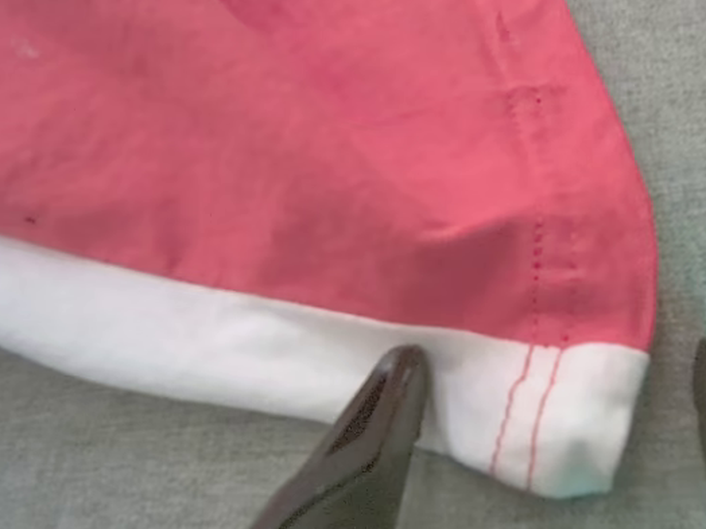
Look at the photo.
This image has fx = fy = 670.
Input: The point at (39, 343) or the point at (553, 185): which one is farther away from the camera?
Output: the point at (39, 343)
Input: For this image, determine the depth of the point at (702, 442).
Output: 0.080m
Input: So how far away from us is the point at (227, 521) in this picture?
Output: 0.108m
Input: Give me the range from the camera to the point at (311, 510).
Output: 0.079m
